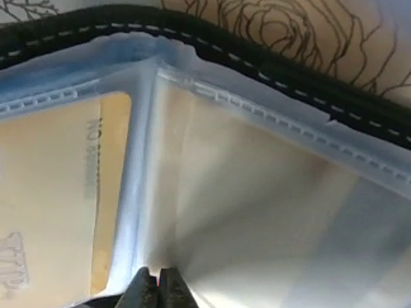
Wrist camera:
At what distance from the camera does the surface at <356, 96> appear?
~8.8 cm
Is the small black folding card holder at <0, 40> out past 14 cm from the camera?
Nope
how far away is the surface at <241, 57> from the camera in this shot
~9.0 cm
depth from camera for the surface at <336, 242>
~10.7 cm
Find the distance between the surface at <94, 86> and the camera.
~9.2 cm
What depth does the camera see the surface at <100, 183> at?
~11.1 cm
Length of the straight line joining the small black folding card holder at <0, 40> and the surface at <94, 86>?
~1.7 cm
Looking at this photo, what's the depth of the surface at <297, 92>?
~8.9 cm
